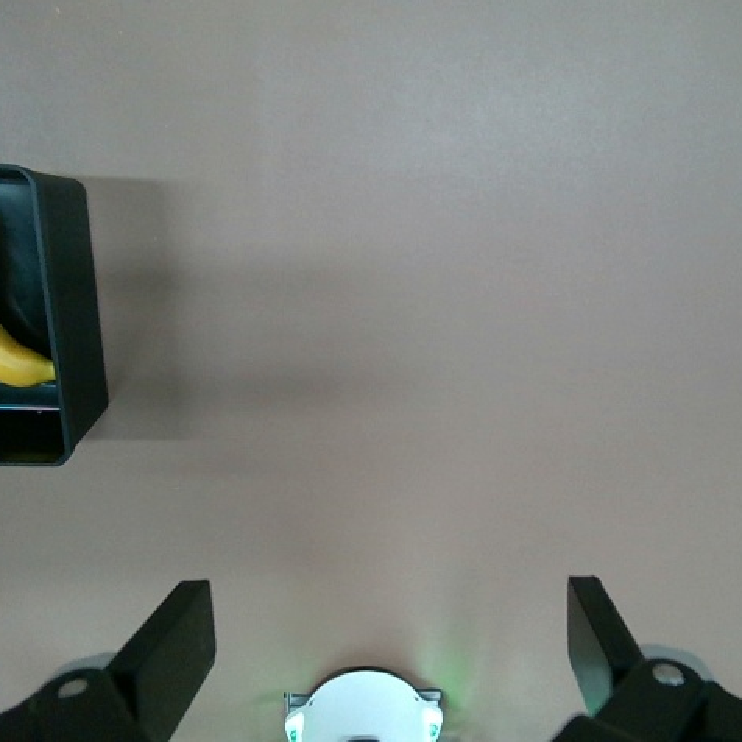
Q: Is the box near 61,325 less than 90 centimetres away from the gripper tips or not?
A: yes
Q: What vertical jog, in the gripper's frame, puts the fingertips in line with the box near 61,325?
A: up 5.9 centimetres
